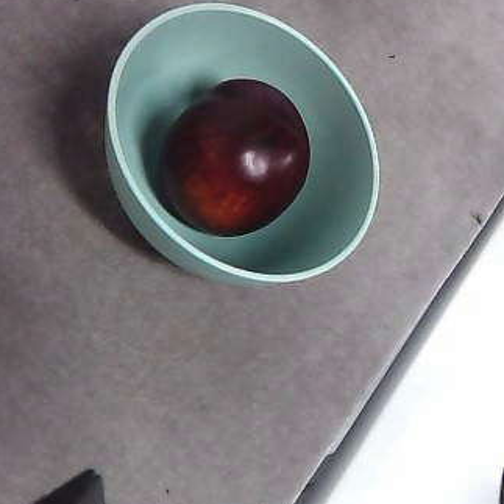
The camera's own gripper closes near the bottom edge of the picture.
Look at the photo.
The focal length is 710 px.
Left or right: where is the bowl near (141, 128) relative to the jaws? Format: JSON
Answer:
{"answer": "left"}
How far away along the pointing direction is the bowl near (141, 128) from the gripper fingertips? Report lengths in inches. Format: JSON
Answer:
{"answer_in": 8.6}
